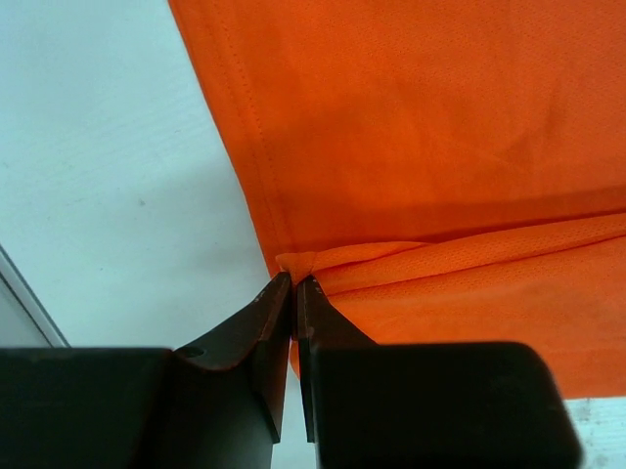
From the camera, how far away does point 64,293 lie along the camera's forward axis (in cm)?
22.8

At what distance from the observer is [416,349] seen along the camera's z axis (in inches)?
1.33

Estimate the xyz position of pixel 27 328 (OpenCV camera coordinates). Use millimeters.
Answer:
(-181, 58, 246)

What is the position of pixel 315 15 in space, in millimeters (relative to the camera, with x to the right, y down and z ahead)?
(4, -87, 146)

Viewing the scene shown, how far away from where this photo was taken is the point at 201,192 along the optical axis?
18.6 cm

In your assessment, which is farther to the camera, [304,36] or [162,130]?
[162,130]

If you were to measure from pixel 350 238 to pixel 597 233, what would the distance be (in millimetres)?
103

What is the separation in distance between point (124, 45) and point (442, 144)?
14.3 centimetres

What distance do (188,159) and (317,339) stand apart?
5.06 inches

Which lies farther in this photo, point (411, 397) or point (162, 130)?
point (162, 130)

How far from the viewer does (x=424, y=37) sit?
143 millimetres

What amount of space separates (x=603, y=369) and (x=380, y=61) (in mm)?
178

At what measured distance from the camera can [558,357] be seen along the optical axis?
0.18m

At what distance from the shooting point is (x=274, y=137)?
16.7cm

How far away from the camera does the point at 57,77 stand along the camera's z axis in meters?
0.17

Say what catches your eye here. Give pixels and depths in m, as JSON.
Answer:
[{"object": "orange cloth", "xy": [440, 147], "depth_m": 0.161}]

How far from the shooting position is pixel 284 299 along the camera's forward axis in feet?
0.39

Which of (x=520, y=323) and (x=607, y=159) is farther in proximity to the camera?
(x=520, y=323)
